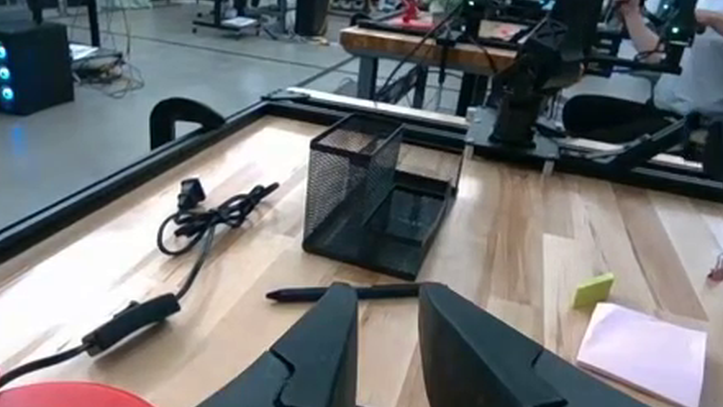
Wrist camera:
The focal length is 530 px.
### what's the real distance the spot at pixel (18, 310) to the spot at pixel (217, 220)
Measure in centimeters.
approximately 17.0 centimeters

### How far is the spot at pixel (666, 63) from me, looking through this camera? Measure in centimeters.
approximately 66.3 centimeters

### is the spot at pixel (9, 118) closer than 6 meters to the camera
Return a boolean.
true

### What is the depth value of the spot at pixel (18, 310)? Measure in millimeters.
approximately 348 millimeters

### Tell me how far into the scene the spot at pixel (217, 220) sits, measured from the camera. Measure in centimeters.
approximately 47.0 centimeters

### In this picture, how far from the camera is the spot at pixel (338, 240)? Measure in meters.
approximately 0.469 meters

